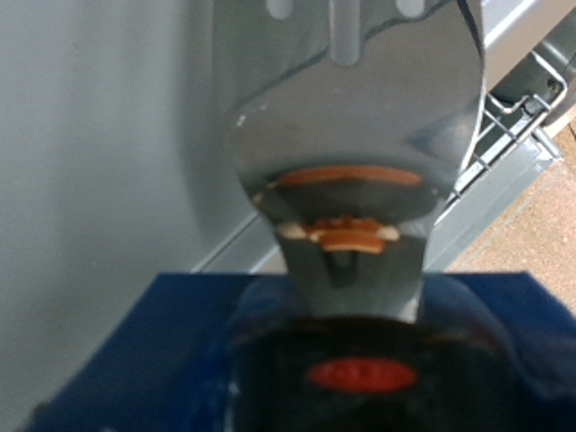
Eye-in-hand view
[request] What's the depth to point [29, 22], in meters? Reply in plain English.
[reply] Somewhere near 0.13m.
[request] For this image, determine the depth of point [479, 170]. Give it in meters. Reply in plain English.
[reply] It's 0.25m away.
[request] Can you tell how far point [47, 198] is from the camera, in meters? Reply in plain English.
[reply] It's about 0.12m away.
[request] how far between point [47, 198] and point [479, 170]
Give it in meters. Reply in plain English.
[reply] Just about 0.19m.
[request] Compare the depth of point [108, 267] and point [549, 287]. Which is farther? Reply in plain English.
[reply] Probably point [549, 287].
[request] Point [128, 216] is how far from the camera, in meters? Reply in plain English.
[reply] Roughly 0.13m from the viewpoint.
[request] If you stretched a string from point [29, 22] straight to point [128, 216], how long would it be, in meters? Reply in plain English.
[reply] That's roughly 0.05m.
